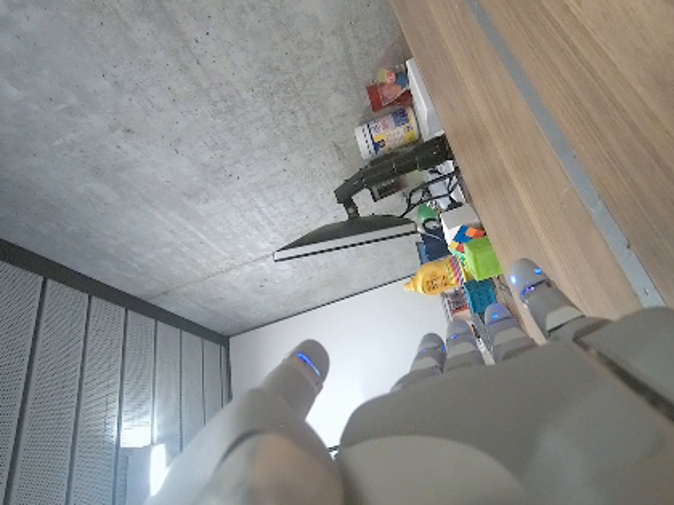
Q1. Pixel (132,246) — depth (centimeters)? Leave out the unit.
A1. 159.3

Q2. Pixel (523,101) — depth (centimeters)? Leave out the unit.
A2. 27.8

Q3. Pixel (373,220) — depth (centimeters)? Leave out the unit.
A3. 100.2

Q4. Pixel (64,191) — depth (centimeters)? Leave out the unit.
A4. 130.0

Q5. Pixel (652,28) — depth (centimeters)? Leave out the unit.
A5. 14.3

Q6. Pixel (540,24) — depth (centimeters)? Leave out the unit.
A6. 22.7

